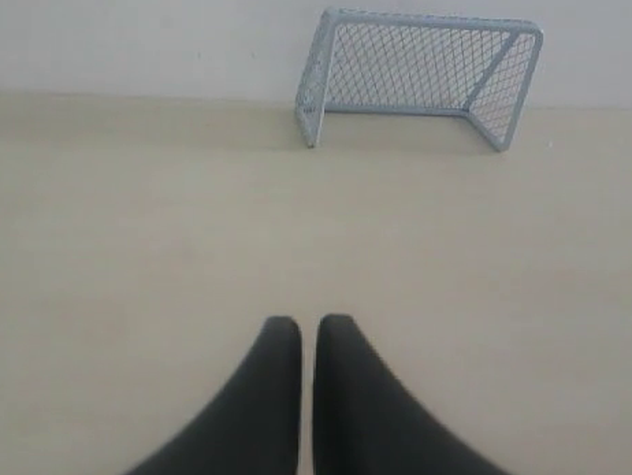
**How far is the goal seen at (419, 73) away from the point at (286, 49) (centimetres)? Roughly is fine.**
14

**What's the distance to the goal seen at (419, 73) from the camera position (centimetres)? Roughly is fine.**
71

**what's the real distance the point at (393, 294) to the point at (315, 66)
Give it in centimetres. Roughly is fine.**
26

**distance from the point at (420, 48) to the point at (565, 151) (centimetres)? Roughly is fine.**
18

